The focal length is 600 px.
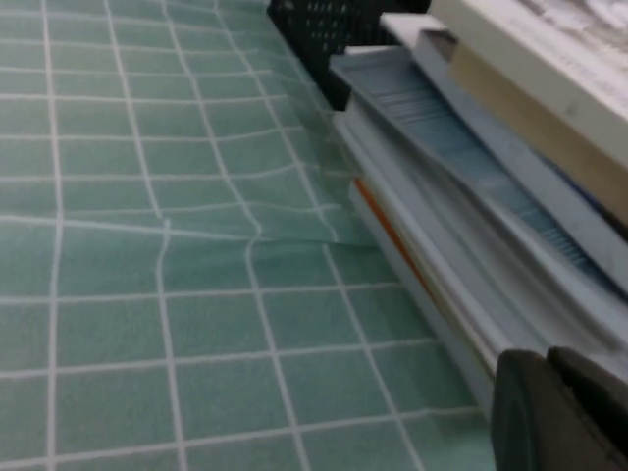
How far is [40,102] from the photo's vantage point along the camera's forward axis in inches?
15.37

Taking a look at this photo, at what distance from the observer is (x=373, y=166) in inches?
12.24

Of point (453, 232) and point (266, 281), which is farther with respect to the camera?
point (266, 281)

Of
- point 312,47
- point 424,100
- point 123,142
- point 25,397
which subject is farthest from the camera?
point 312,47

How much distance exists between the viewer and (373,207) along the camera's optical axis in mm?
360

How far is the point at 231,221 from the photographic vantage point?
32.1 centimetres

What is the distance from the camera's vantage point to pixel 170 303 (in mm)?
292

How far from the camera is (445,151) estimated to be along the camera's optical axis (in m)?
0.27

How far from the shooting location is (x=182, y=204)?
1.141 feet

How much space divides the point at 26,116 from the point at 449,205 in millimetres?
272

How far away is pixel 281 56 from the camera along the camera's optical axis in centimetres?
51.7

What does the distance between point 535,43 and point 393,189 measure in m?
0.09

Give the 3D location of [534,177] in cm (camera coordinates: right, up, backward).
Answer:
(9.1, 2.7, -25.1)

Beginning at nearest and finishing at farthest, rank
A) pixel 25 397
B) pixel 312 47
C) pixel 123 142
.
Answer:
1. pixel 25 397
2. pixel 123 142
3. pixel 312 47

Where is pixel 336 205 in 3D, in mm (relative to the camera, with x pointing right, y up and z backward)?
(12, 23, -372)

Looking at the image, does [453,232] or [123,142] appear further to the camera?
[123,142]

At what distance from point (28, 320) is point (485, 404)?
0.683ft

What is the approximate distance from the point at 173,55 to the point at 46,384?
0.31 meters

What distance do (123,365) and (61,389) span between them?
0.085 feet

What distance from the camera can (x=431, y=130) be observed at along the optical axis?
0.28 meters

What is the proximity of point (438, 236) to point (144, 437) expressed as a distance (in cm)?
15.2

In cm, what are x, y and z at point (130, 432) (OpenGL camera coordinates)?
(-7.5, -7.6, -24.1)

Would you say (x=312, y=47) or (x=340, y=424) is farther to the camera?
(x=312, y=47)
